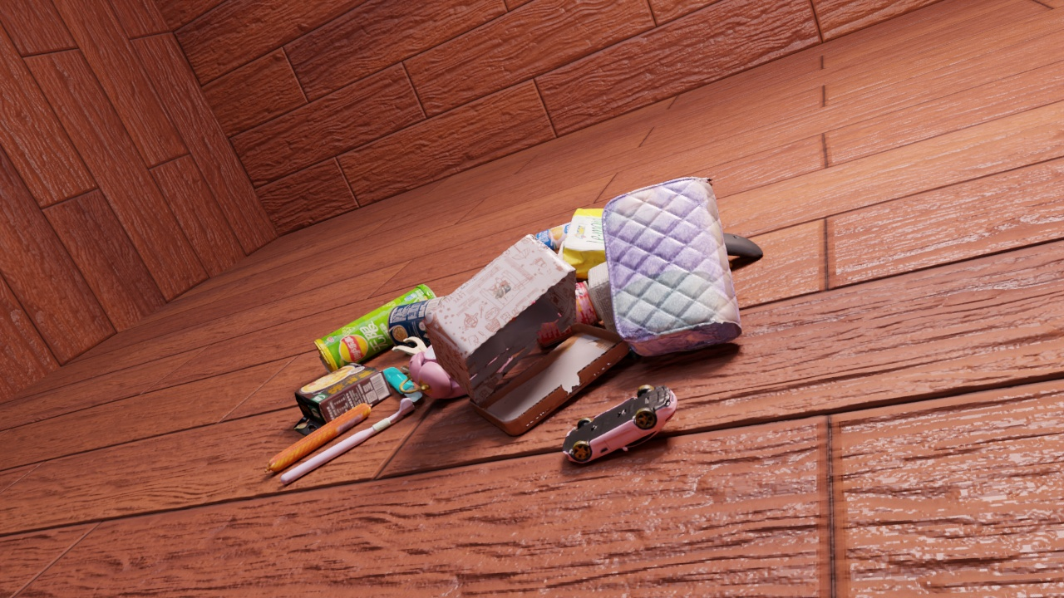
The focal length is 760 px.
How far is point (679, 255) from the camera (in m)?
0.838
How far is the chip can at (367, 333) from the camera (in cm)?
131.5
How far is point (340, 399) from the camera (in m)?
1.088
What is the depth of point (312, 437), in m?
1.022
